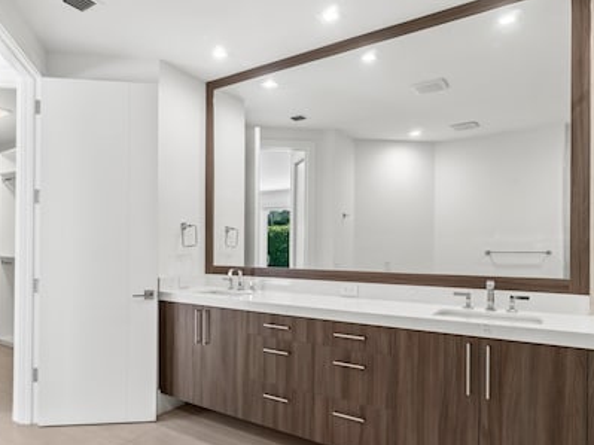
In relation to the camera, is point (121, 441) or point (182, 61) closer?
point (121, 441)

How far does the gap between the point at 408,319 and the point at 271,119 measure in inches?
74.4

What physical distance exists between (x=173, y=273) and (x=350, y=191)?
146 cm

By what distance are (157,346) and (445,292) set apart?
1954 mm

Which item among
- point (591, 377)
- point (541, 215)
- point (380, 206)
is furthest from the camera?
point (380, 206)

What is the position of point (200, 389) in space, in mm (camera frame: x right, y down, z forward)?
(-669, 1141, 2769)

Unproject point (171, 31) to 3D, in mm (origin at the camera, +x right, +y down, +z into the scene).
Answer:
(-847, -1264, 2805)

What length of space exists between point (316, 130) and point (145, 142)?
1.23 m

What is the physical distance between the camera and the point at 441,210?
2718 millimetres

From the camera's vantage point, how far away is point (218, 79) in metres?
3.55

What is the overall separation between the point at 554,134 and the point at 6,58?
10.5 ft

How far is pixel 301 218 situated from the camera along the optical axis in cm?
317

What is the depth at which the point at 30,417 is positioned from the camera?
2643 mm

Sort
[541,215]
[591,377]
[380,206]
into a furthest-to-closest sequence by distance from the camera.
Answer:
[380,206] → [541,215] → [591,377]

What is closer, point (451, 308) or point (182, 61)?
point (451, 308)

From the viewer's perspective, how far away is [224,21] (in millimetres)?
2705

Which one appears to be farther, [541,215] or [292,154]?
[292,154]

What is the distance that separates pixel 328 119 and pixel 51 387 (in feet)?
8.78

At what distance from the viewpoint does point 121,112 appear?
2891 mm

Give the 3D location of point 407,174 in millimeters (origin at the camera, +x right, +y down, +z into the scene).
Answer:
(677, -295, 2844)

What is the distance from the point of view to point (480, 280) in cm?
252

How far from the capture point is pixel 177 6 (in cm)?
252

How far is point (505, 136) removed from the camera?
2562 millimetres
